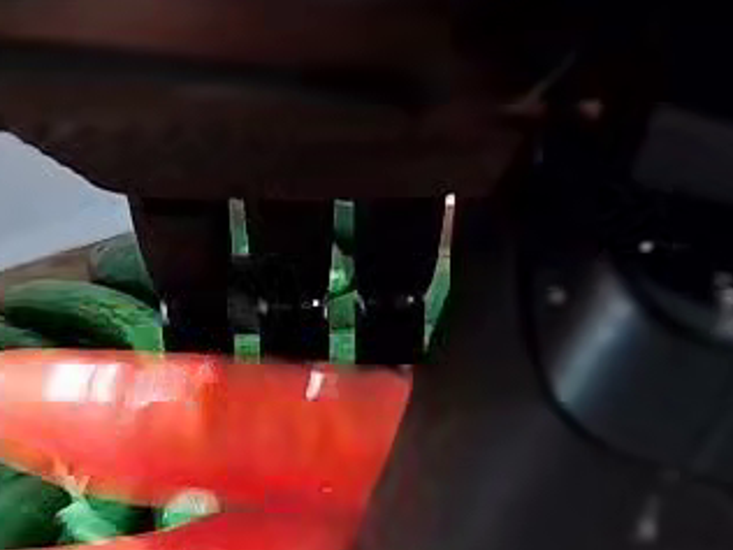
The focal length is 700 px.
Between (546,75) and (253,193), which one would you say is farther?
(253,193)

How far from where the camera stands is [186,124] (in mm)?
70

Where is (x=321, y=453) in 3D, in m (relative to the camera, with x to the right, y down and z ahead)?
(-0.007, 0.027, 0.103)

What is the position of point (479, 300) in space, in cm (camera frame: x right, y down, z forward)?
(1.0, 0.2, 6.3)

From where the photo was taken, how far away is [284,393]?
0.355 feet

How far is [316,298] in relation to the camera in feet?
0.503

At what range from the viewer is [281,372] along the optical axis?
113 millimetres

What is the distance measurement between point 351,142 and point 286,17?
1.7cm

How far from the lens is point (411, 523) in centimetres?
6.8

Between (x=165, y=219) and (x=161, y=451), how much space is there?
37mm

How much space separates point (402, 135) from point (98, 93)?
1.09 inches

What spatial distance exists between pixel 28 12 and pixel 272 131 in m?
0.022

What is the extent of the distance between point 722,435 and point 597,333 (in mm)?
13

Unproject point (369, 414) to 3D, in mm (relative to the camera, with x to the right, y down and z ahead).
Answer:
(1, 21, 106)

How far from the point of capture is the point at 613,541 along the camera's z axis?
0.191 feet

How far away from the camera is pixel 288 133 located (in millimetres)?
71

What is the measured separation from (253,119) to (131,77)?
1.1 cm

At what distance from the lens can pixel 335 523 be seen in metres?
0.102

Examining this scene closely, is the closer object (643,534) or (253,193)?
(643,534)

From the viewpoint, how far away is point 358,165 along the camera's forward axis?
7.7cm
